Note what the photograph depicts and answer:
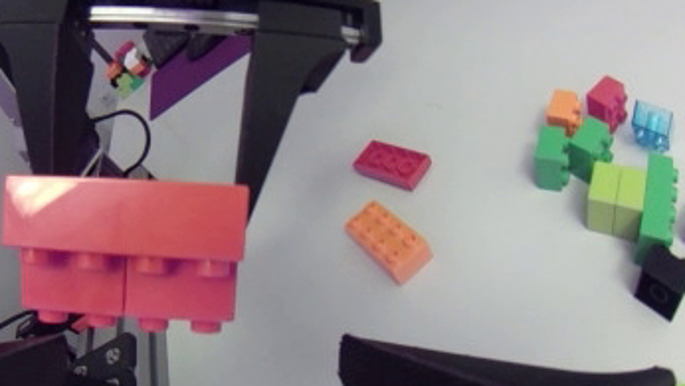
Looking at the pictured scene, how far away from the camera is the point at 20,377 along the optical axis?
0.068 meters

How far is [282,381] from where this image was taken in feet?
0.943

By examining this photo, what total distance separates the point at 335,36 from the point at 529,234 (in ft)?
0.668

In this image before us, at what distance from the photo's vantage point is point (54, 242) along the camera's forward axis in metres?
0.093

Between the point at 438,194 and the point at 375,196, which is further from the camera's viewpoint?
the point at 375,196

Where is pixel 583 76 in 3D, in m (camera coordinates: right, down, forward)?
(0.223, -0.104, 0.356)

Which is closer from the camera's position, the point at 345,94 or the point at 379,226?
the point at 379,226

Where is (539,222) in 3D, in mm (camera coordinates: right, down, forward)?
(137, 17, 289)

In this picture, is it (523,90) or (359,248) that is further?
(523,90)

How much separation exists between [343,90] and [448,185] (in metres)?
0.207

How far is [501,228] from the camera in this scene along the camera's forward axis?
29.9 cm

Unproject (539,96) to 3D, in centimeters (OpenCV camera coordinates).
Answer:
(17.7, -8.5, 36.5)

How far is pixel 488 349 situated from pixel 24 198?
246 millimetres

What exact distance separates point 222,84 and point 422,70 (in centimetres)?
34.7

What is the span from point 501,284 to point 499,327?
0.030 m

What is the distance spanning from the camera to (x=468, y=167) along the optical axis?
34.9cm

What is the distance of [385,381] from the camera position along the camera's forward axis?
88 millimetres

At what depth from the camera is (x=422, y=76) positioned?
1.493 feet

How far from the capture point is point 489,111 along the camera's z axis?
379 millimetres

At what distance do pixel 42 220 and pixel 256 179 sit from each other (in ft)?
0.233

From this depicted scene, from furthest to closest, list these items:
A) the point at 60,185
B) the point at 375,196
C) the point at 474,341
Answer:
the point at 375,196, the point at 474,341, the point at 60,185

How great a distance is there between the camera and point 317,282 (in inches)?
13.20

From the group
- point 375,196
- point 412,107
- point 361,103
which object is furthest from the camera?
point 361,103
